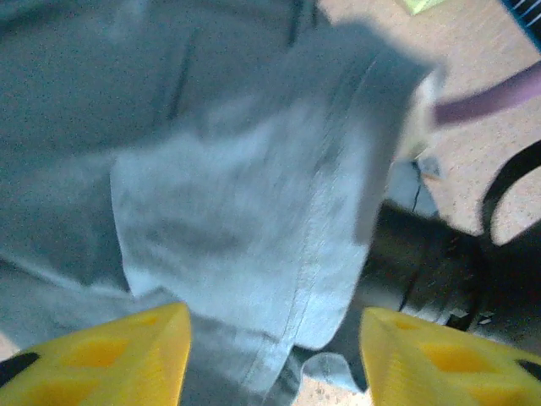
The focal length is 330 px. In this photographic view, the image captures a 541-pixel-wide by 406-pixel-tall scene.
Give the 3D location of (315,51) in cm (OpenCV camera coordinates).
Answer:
(1.4, -4.8, 10.3)

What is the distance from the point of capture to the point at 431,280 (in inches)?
5.23

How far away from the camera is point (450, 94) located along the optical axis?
1.322 ft

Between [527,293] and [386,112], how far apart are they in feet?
0.24

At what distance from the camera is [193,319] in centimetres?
23.7

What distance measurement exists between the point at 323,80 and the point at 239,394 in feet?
0.71

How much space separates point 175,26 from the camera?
0.32 m

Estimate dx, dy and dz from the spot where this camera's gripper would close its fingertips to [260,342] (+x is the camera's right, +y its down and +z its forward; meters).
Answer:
(-0.008, 0.066, 0.143)

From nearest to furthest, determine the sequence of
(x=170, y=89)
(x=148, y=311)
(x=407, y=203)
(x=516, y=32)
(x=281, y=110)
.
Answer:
1. (x=148, y=311)
2. (x=281, y=110)
3. (x=170, y=89)
4. (x=407, y=203)
5. (x=516, y=32)

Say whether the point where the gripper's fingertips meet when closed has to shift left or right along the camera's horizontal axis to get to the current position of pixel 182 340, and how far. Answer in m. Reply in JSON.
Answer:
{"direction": "left", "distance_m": 0.026}

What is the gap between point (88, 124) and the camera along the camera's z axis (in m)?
0.27

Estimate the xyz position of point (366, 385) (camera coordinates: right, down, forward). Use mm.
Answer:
(70, 134, 239)

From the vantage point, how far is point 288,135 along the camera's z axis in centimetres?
10.9

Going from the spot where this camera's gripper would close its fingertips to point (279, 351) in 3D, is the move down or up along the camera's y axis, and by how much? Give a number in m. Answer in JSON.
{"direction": "down", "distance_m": 0.070}

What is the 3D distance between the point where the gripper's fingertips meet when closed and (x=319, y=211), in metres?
0.04

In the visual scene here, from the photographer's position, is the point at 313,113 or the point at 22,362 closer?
the point at 22,362

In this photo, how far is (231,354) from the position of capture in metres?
0.24

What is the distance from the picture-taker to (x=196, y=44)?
323 millimetres

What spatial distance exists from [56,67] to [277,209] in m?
0.27

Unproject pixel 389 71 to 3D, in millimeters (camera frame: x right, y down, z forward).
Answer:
(34, -37, 93)

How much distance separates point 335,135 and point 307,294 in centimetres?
6.4

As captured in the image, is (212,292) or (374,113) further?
(212,292)

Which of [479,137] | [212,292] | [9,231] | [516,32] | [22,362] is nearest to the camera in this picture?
[22,362]

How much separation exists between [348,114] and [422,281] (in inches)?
3.11

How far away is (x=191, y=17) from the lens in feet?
1.09

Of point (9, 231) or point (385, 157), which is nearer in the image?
point (385, 157)

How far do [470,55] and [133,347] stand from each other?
0.53 metres
